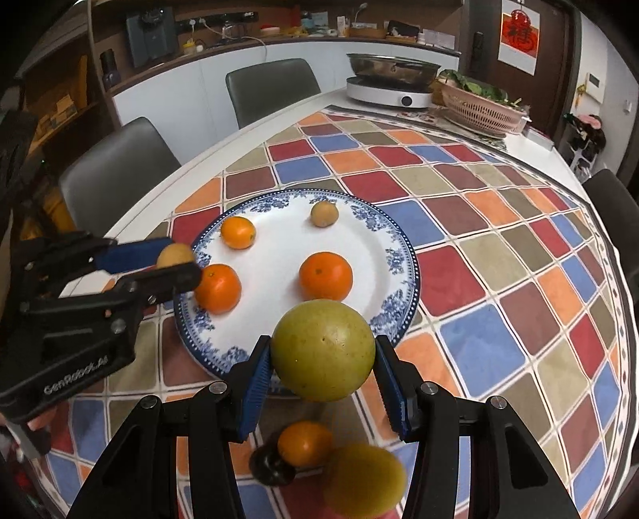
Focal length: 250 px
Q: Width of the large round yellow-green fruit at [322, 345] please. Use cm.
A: 4.3 centimetres
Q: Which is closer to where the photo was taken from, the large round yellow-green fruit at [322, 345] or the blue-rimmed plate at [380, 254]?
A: the large round yellow-green fruit
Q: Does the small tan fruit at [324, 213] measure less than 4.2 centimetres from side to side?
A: yes
